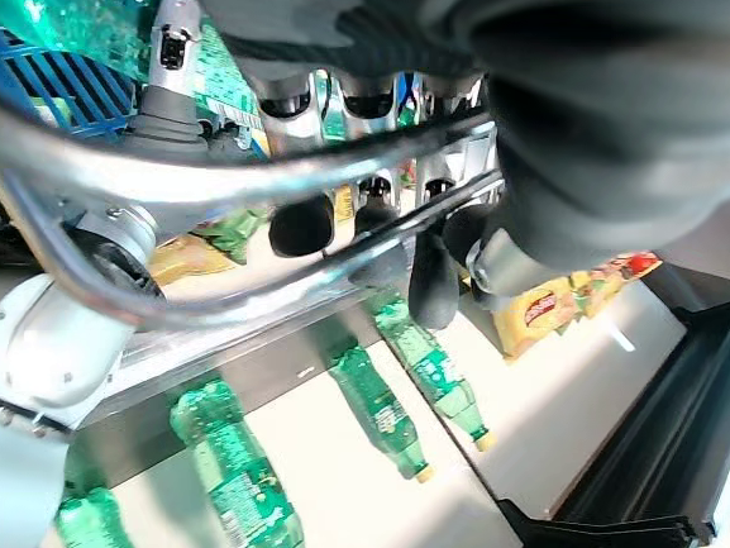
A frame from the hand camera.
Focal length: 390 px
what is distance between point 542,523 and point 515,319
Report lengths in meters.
Straight line: 0.303 meters.

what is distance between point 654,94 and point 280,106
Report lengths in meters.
Straight line: 0.094 meters.

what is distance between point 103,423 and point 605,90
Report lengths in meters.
Straight line: 0.413 meters.

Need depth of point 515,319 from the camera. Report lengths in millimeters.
Point 515,319 sits about 673 millimeters away.

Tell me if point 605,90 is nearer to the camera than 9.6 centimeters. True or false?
True

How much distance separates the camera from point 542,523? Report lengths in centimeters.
It's 52.1 centimeters away.

